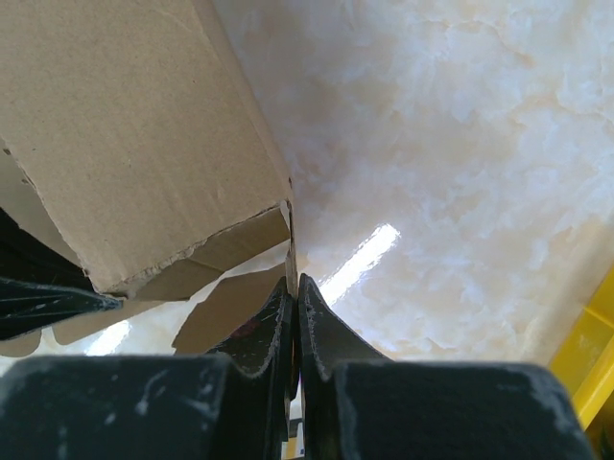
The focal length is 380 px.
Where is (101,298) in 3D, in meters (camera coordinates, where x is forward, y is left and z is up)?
(0.262, 0.145, -0.046)

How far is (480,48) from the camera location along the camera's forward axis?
10.14 inches

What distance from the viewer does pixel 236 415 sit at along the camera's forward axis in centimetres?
3.5

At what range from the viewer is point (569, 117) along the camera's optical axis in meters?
0.264

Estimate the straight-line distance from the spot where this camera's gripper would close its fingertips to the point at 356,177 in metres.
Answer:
0.154

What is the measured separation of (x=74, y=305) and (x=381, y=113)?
10.02 inches

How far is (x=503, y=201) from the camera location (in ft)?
0.923

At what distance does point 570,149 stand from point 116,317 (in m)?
0.385

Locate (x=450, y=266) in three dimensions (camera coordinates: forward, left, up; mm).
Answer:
(296, -113, -27)

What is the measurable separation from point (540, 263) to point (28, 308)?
14.43 inches

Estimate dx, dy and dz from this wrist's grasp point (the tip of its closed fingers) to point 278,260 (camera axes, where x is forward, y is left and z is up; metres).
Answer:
(0.153, 0.019, -0.002)

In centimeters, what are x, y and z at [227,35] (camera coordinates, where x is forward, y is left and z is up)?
(26.5, 5.6, 14.0)

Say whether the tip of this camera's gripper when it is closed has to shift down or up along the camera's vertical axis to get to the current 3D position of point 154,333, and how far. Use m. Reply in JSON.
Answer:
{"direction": "down", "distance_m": 0.067}

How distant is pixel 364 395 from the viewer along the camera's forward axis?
1.26 inches

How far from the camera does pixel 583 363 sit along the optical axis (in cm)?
26.9

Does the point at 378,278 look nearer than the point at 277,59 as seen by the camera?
No

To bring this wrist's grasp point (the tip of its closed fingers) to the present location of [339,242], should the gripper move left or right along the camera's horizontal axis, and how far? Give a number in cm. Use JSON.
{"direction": "right", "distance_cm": 2.9}

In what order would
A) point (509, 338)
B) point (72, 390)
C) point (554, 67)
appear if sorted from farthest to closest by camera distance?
point (509, 338)
point (554, 67)
point (72, 390)

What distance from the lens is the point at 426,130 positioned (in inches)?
10.74

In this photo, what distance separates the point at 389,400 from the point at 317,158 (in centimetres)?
26.0

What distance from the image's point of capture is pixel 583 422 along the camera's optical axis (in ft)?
0.820

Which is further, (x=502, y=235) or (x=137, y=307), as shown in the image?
(x=137, y=307)

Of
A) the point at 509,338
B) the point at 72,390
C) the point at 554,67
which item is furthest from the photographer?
the point at 509,338

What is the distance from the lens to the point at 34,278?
0.732ft

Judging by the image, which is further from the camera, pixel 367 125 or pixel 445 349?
pixel 445 349

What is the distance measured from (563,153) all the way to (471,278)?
112mm

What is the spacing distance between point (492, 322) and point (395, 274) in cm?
9.0
